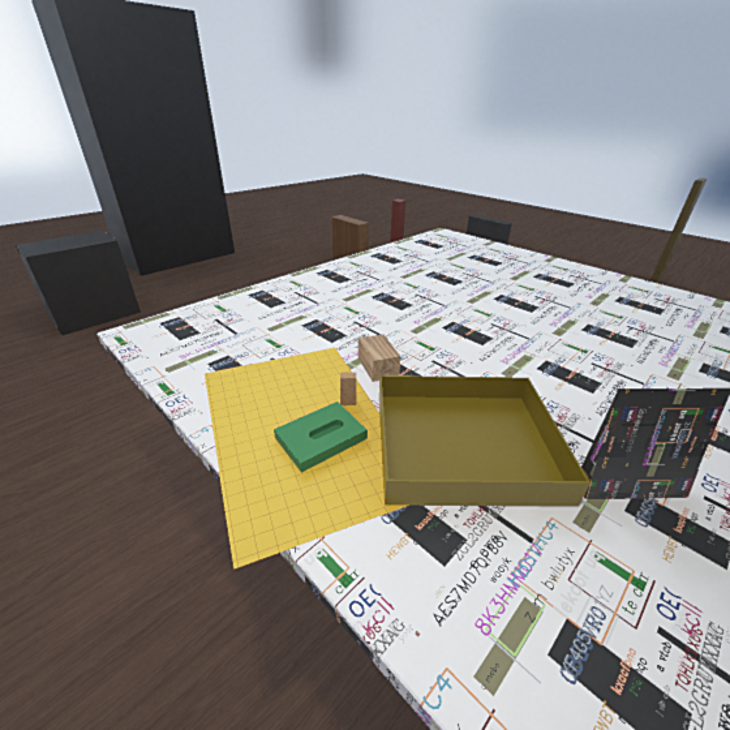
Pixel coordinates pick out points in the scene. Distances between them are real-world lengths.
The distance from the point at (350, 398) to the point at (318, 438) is 10 centimeters.
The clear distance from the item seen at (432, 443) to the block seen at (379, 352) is 4 centimeters.
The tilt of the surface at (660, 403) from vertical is 11 deg.
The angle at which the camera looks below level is 34 deg.
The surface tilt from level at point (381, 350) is 0 deg.
